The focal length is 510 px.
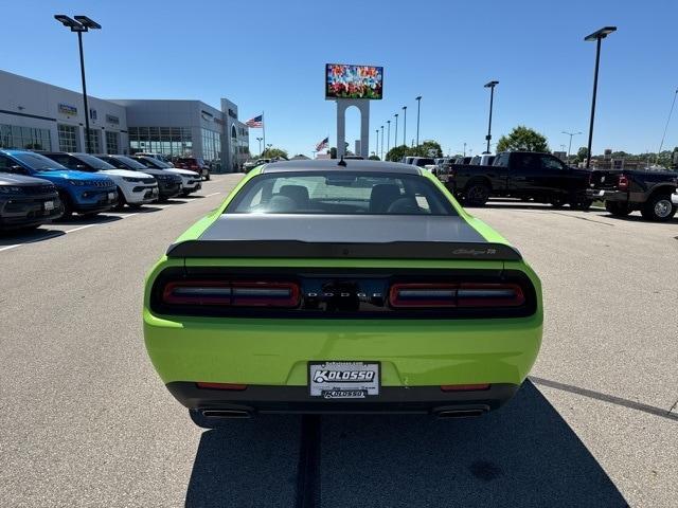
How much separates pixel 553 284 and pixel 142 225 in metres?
9.15

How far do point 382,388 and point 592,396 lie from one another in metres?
1.93

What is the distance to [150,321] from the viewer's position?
7.75ft

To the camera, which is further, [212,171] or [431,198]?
[212,171]

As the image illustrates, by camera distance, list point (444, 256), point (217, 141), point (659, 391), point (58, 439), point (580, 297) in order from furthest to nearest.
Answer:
point (217, 141) > point (580, 297) > point (659, 391) > point (58, 439) > point (444, 256)

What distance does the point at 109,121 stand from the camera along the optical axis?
5553 centimetres

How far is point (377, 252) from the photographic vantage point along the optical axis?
2.34m

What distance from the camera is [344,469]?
8.64ft

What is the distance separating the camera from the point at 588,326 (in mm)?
4953

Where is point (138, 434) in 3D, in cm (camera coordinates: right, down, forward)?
(-116, 104, 293)

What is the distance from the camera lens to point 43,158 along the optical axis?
41.2ft

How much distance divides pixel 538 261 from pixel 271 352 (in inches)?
272

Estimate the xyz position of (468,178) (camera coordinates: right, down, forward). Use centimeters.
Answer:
(473, -276, 1847)

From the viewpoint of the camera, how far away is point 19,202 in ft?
31.3

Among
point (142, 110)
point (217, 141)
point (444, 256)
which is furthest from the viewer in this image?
point (217, 141)

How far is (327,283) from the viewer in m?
2.34

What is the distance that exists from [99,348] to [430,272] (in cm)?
314

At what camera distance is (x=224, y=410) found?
2.42 m

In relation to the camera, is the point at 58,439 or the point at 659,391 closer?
the point at 58,439

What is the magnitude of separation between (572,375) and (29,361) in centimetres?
416

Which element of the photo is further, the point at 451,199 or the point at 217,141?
the point at 217,141

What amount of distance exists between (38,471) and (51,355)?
173 cm

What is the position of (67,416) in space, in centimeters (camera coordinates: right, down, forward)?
(-166, 100, 311)
